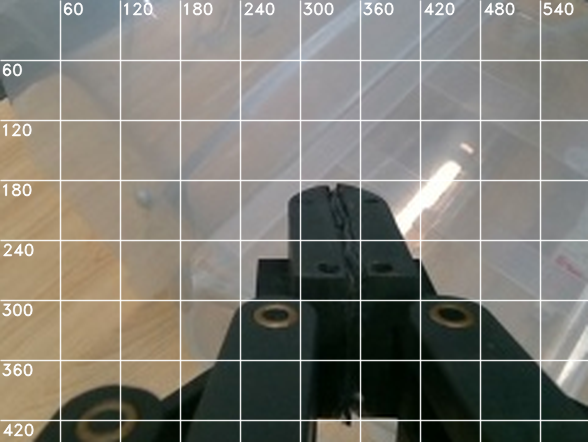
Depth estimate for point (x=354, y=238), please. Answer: ~92 millimetres
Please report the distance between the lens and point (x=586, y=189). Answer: ~408 millimetres
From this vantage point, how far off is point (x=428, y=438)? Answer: ~72 millimetres
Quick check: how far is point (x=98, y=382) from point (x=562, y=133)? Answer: ~392 millimetres
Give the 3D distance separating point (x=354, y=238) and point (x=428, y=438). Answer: ~33 millimetres
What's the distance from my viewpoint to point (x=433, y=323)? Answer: ~72 millimetres
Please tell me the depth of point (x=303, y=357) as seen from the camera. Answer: ~66 millimetres
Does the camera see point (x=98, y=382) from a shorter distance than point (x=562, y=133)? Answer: yes
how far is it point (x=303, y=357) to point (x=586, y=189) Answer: ~410 millimetres
